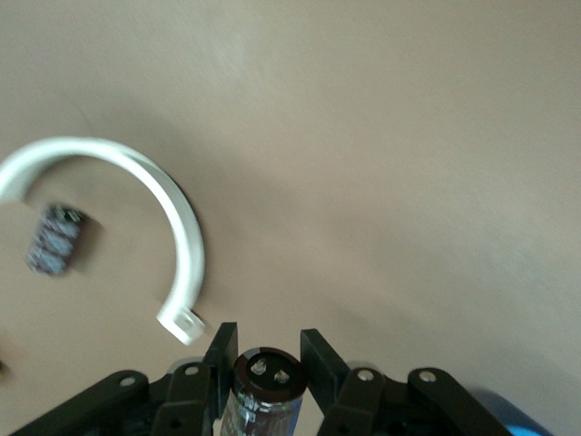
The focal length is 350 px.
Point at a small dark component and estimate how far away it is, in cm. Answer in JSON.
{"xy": [56, 239], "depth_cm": 25.1}
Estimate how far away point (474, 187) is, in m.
0.237
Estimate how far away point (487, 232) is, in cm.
24.2
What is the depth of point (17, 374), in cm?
31.5
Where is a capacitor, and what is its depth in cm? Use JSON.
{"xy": [263, 391], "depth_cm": 12.3}
